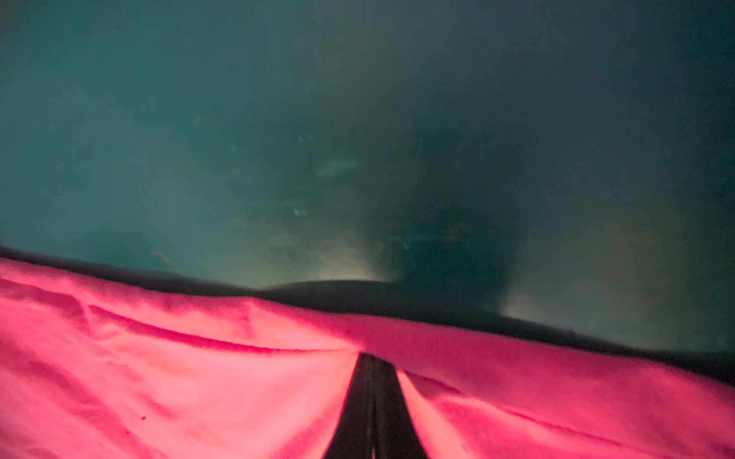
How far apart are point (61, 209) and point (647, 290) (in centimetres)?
21.5

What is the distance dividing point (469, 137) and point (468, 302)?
0.047 metres

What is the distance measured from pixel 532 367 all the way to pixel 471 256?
4.0 cm

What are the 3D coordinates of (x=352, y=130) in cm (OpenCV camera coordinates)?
(-0.4, -2.4, 7.4)

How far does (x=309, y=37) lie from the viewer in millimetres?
70

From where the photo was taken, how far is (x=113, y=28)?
0.271 feet

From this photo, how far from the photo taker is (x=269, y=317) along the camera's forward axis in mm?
98

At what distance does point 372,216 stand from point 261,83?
0.050 m

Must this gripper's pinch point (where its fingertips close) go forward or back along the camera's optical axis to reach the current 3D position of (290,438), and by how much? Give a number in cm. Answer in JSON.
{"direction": "forward", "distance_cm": 1.9}

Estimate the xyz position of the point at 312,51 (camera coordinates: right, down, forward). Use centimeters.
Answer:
(-1.5, -4.3, 7.0)

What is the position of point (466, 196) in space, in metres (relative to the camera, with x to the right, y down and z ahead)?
(0.028, -0.006, 0.071)

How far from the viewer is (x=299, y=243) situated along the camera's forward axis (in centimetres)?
8.9

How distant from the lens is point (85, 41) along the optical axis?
8.6cm

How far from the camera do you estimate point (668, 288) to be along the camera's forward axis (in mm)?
66

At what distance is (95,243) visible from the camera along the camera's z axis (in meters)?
0.114

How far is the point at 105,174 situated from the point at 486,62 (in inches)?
5.48

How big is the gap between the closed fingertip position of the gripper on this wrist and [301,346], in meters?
0.025

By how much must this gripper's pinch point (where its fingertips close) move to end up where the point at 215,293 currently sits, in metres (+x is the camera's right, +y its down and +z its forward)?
(-0.061, -0.022, 0.012)

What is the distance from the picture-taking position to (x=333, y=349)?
0.094 metres

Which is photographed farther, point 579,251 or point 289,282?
point 289,282

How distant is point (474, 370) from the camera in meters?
0.084

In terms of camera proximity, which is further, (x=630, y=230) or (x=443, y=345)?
(x=443, y=345)

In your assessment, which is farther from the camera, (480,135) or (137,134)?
(137,134)

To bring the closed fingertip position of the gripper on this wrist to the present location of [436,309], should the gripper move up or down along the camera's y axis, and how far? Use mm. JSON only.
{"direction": "up", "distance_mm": 23}

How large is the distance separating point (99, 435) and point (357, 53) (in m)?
0.238
